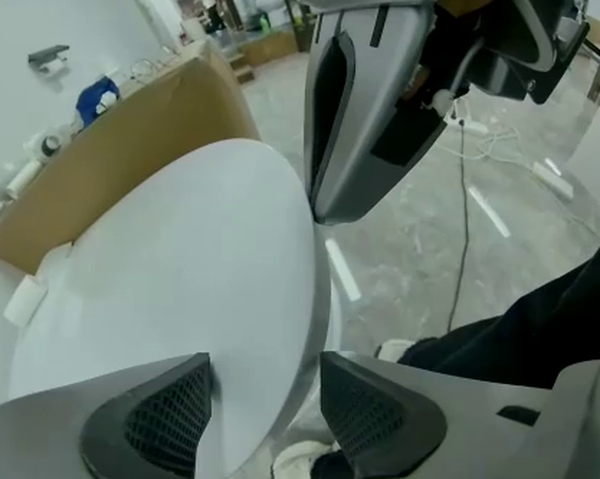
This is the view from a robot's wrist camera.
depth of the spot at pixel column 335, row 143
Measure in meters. About 0.088 m.
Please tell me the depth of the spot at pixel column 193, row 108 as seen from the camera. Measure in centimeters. About 27.6 cm.
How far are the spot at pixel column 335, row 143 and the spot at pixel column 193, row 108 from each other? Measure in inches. About 11.8 in.
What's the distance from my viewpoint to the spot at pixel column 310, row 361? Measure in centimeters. About 8.9 cm.
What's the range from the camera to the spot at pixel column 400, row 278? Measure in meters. About 0.689 m.
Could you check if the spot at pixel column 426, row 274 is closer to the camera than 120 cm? Yep.
